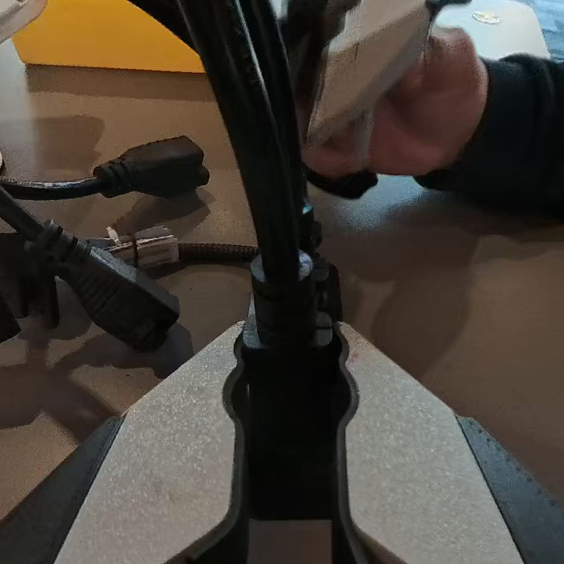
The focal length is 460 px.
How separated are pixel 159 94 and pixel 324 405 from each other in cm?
34.3

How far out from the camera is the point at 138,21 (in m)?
0.39

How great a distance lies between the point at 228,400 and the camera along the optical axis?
3.83 inches

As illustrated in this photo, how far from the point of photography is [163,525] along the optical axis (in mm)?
66

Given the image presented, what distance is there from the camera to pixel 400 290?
0.875ft

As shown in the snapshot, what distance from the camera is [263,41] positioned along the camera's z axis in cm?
9.4

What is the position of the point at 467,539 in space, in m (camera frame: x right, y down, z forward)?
(0.028, 0.040, 0.063)

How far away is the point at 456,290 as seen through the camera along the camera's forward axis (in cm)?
27.1

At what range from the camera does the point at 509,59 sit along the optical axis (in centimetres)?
30.9

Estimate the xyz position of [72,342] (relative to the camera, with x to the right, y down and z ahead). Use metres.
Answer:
(-0.100, 0.032, 0.219)

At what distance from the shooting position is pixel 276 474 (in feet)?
0.40

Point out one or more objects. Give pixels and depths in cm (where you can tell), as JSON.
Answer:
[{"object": "grey table", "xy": [482, 359], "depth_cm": 23.5}, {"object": "yellow bin", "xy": [111, 1]}]
